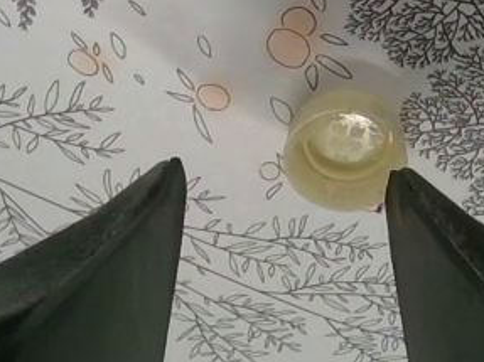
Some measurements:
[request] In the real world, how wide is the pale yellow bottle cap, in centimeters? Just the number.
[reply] 3
